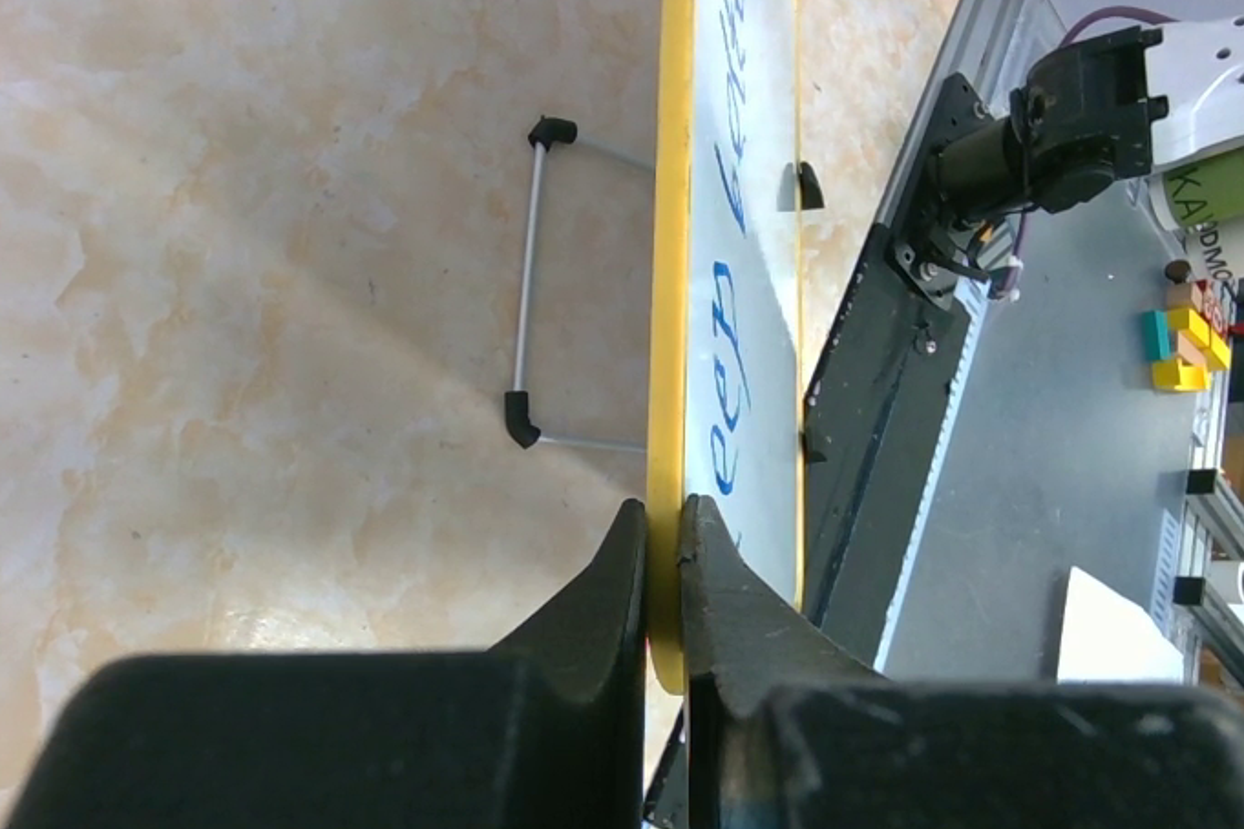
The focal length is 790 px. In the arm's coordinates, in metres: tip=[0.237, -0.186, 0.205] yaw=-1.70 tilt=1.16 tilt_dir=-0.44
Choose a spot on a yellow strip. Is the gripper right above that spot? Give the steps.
Yellow strip: at (674, 99)
Spot straight below the gripper: (373, 541)
Error right in the picture ≈ -0.005 m, ignoring height (the point only appears right of the landing spot because of the viewpoint)
Error up in the picture ≈ 0.081 m
Picture right, in the arm's axes = (cos(yaw), sin(yaw)) = (cos(-1.70), sin(-1.70)) = (-0.129, -0.992)
Picture up, in the arm's axes = (-sin(yaw), cos(yaw)) = (0.992, -0.129)
Move = error right · picture right + error up · picture up = -0.005 · (-0.129, -0.992) + 0.081 · (0.992, -0.129) = (0.081, -0.005) m
Goal = tip + move = (0.237, -0.186) + (0.081, -0.005) = (0.318, -0.191) m
Length of the move = √(0.081² + (-0.005)²) = 0.081 m
Lined up (within 0.02 m)? 0.081 ≥ 0.02, so no
